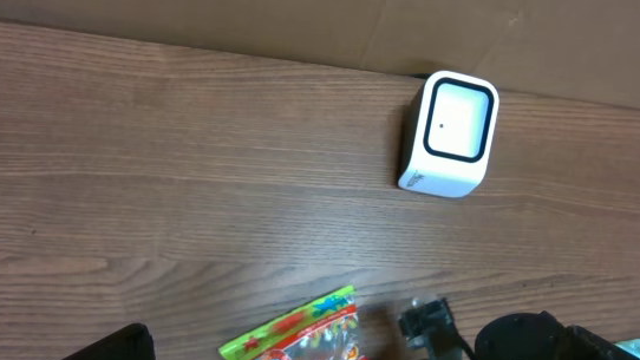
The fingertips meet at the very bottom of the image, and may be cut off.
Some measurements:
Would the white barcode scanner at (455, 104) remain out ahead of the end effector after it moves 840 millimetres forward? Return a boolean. false
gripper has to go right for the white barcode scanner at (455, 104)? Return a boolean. true
